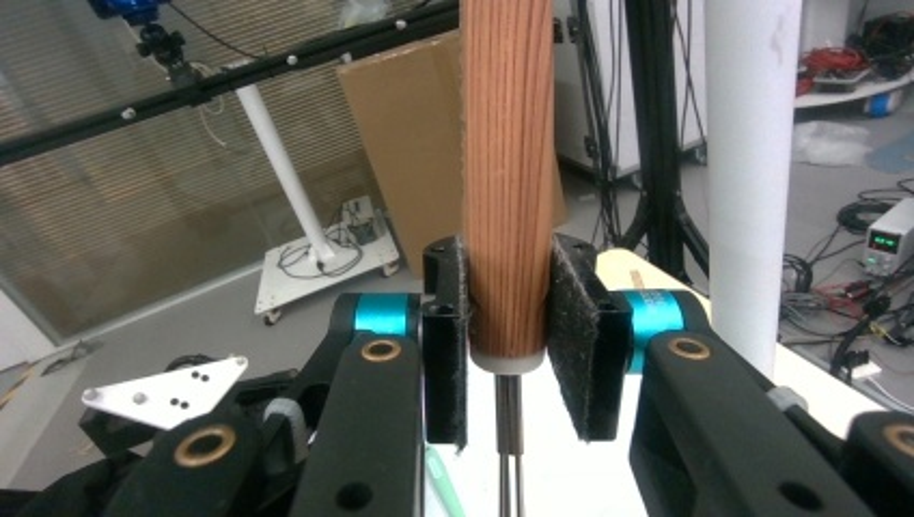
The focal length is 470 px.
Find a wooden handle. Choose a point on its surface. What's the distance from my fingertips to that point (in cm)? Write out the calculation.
Where the fingertips would meet: pixel (494, 285), depth ≈ 11.2 cm
Wooden handle: pixel (505, 26), depth ≈ 8.2 cm
Forward = object depth − fingertip depth = 8.2 − 11.2 = -3.0 cm
Right of the fingertips ≈ 0.0 cm
Down from the fingertips ≈ -4.7 cm
Distance = √(forward² + right² + down²) = √((-3.0)² + 0.0² + (-4.7)²) = 5.6 cm
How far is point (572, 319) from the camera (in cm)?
8.7
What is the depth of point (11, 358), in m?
2.354
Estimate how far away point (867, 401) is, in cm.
40.4
